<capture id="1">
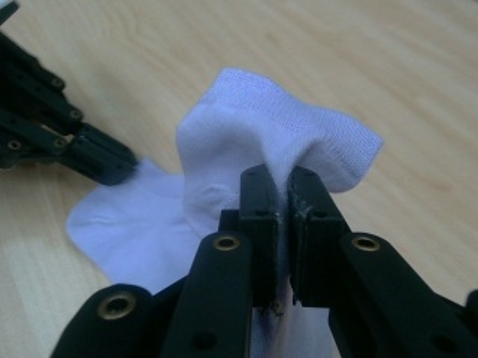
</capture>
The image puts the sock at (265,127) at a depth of 92 millimeters.
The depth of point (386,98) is 278 millimeters.
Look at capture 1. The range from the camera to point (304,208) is 76 millimeters.
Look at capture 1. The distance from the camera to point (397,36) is 327 millimeters.
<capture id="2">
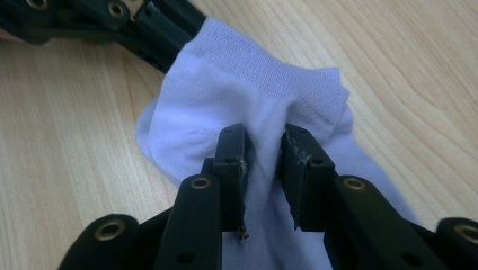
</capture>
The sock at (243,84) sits 88 millimeters from the camera.
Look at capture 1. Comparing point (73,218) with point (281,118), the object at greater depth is point (73,218).
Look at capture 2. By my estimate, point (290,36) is 137 millimeters from the camera.
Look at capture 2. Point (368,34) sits 136 millimeters from the camera.
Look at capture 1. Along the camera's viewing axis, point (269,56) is 302 millimeters out.
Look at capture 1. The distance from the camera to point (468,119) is 268 millimeters.
